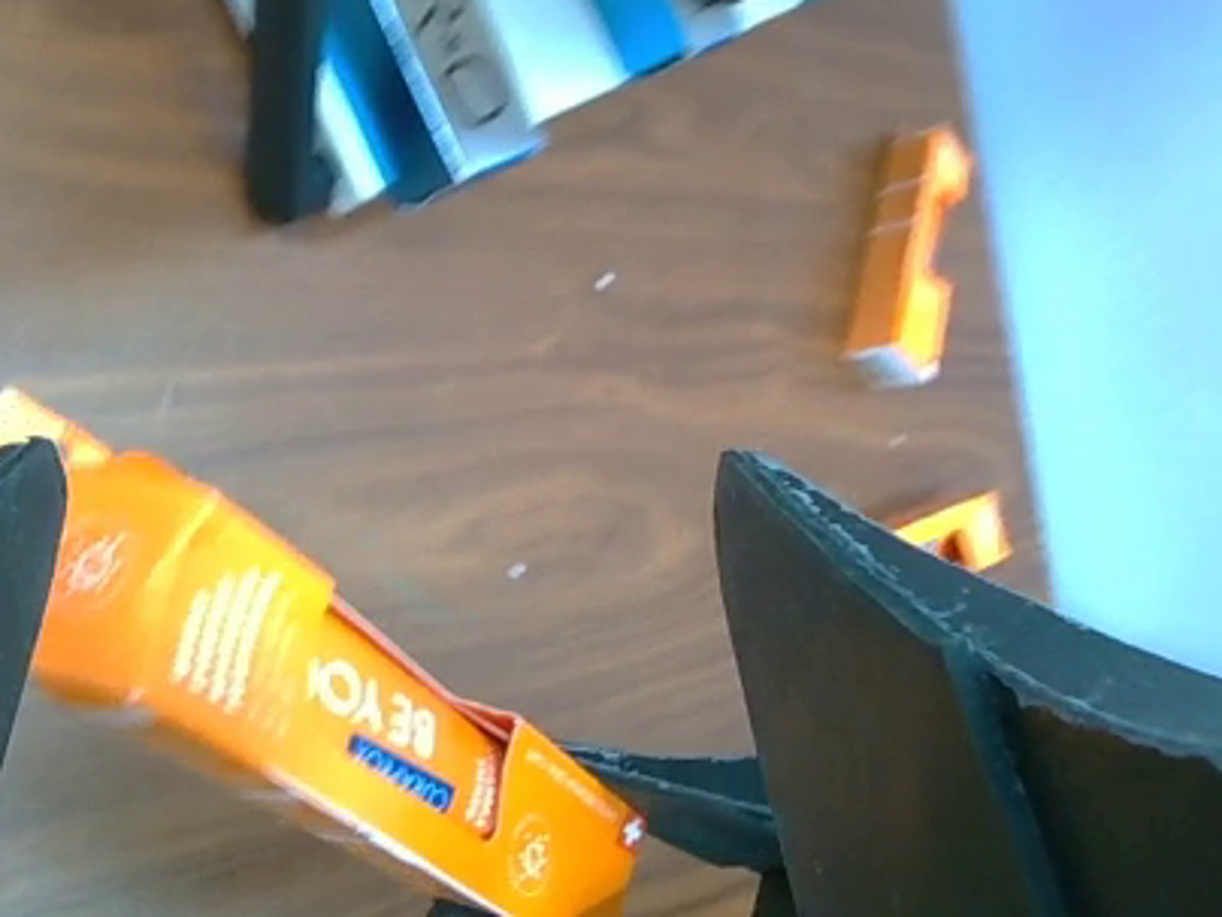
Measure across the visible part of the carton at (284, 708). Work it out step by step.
Actual span ≈ 3.9 cm
Endpoints: (246, 786), (341, 596)
Apparent span = sqrt((341 - 246)^2 + (786 - 596)^2) = 212 px
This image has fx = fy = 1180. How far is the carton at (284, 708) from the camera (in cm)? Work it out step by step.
Distance = focal length * actual span / apparent span = 1180 * 3.9 / 212 = 21.7 cm
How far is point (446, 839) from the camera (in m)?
0.24
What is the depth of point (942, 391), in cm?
69.4
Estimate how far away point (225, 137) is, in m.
0.43
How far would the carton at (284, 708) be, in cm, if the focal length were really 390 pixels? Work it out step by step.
Distance = focal length * actual span / apparent span = 390 * 3.9 / 212 = 7.2 cm
